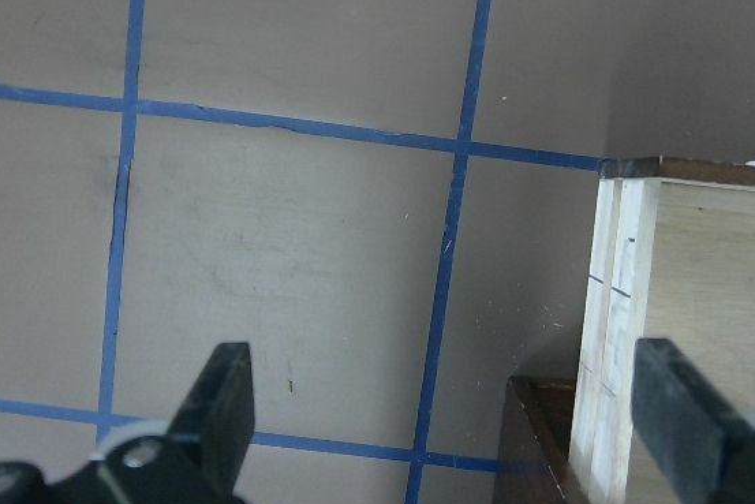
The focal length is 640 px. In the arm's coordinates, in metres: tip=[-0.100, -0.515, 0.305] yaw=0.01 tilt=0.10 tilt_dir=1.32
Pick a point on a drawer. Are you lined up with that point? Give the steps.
Drawer: pixel (714, 318)
Spot straight below the gripper: (411, 201)
Error right in the picture ~ 0.155 m
Error up in the picture ~ -0.048 m
Picture right, in the arm's axes = (cos(yaw), sin(yaw)) = (cos(0.01), sin(0.01)) = (1.000, 0.010)
Picture up, in the arm's axes = (-sin(yaw), cos(yaw)) = (-0.010, 1.000)
Move = error right * picture right + error up * picture up = 0.155 * (1.000, 0.010) + (-0.048) * (-0.010, 1.000) = (0.155, -0.046) m
New position = tip + move = (-0.100, -0.515) + (0.155, -0.046) = (0.055, -0.561) m
Distance to move = sqrt(0.155**2 + (-0.046)**2) = 0.162 m
Lined up (within 0.02 m)? 0.162 >= 0.02, so no
